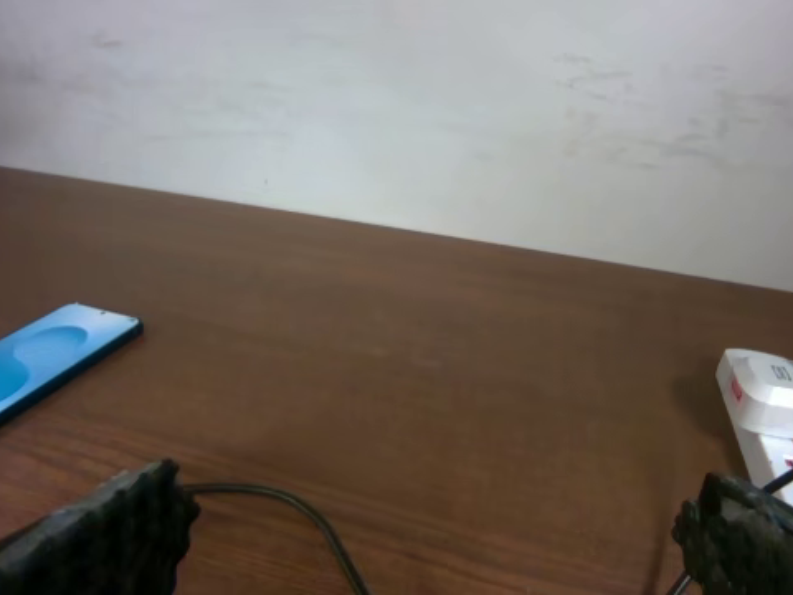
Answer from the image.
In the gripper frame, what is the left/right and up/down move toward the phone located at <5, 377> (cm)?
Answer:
left 29.1 cm and down 12.4 cm
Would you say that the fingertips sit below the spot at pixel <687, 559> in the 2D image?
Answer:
no
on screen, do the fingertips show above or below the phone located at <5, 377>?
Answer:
below
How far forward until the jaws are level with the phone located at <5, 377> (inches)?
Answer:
8.8 in
